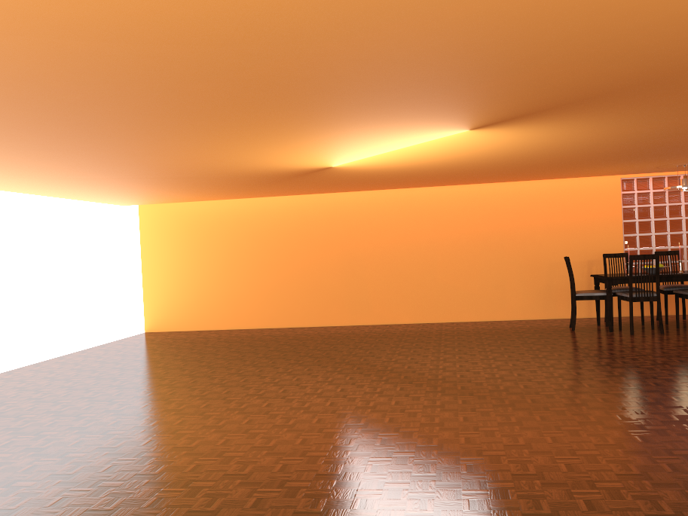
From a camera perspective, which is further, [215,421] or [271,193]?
[271,193]

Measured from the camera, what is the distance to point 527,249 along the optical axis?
27.5 feet

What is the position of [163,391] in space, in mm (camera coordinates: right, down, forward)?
(-1348, 994, 4997)

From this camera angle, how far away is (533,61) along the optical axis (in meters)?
2.73

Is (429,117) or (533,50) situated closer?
(533,50)

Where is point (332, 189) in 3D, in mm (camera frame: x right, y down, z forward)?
(-133, -808, 7880)

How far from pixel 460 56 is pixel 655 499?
5.99ft

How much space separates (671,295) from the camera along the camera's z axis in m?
8.13

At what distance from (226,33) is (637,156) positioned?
4.94 metres

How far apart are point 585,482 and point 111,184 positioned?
16.8 feet

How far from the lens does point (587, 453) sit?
3038 millimetres

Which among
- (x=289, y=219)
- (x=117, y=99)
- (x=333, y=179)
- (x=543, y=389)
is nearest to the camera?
(x=117, y=99)

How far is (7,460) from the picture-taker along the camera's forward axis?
11.2 feet

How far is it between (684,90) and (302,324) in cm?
617

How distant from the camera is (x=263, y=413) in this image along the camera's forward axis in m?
4.14

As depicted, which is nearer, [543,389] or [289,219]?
[543,389]

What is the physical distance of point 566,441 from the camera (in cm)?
323

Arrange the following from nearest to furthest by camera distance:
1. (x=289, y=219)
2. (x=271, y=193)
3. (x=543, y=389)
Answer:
(x=543, y=389), (x=271, y=193), (x=289, y=219)

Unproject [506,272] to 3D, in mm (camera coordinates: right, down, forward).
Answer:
(2052, 182, 8440)

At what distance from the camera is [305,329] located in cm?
858

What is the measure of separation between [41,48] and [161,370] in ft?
13.5

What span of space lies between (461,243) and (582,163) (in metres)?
2.37

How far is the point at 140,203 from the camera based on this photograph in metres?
8.46
